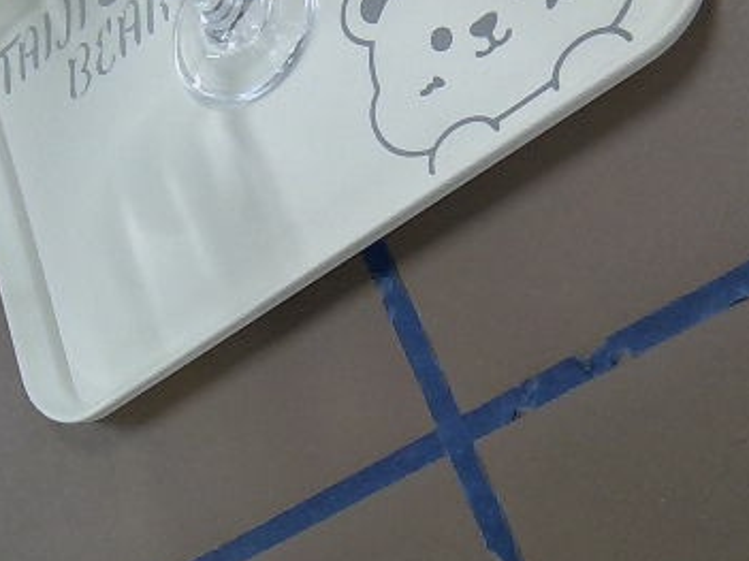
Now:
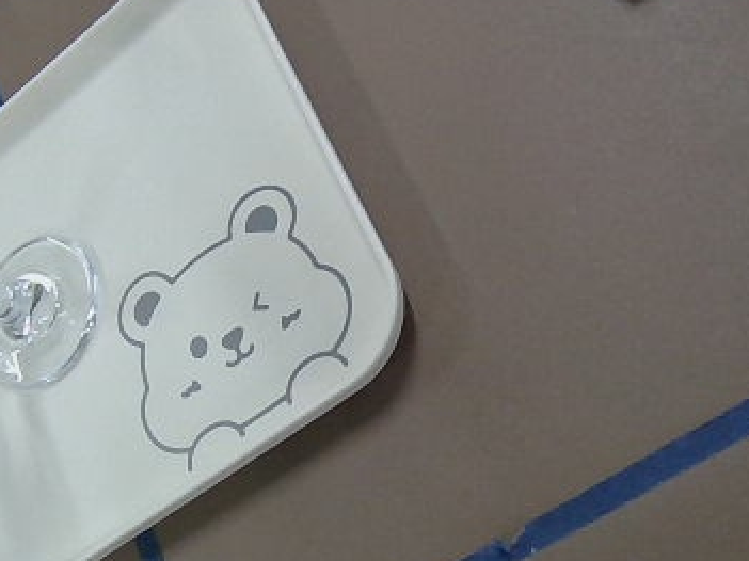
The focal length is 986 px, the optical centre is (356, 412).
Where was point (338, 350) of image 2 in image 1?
[619, 25]
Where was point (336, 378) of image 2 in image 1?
[616, 55]
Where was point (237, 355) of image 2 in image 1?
[490, 42]
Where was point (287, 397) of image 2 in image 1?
[553, 83]
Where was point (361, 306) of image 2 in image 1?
out of view
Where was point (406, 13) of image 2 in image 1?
out of view
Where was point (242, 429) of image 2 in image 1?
[496, 123]
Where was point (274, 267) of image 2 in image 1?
out of view
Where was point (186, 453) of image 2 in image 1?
[427, 155]
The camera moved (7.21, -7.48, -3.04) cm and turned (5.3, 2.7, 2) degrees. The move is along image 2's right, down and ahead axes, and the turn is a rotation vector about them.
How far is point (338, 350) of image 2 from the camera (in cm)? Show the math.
In image 1: (619, 25)
Lens distortion: small
Corrected for the turn = (619, 25) rotated by (-5.3, -2.7, -2) degrees = (551, 123)
Disparity in y = 123 - 350 = -227 px
Pixels from centre = 123 - 412 = -289 px
Depth = (focal length * move down - pixels from centre * move ahead) / disparity = (986 * (-7.48) - (-289) * (-3.04)) / (-227) = (-7375.28 - 878.56) / (-227) = -8253.84 / (-227) = 36.4 cm
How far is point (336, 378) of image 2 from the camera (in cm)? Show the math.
In image 1: (616, 55)
Lens distortion: small
Corrected for the turn = (616, 55) rotated by (-5.3, -2.7, -2) degrees = (550, 151)
Disparity in y = 151 - 378 = -227 px
Pixels from centre = 151 - 412 = -261 px
Depth = (focal length * move down - pixels from centre * move ahead) / disparity = (986 * (-7.48) - (-261) * (-3.04)) / (-227) = (-7375.28 - 793.44) / (-227) = -8168.72 / (-227) = 36.0 cm
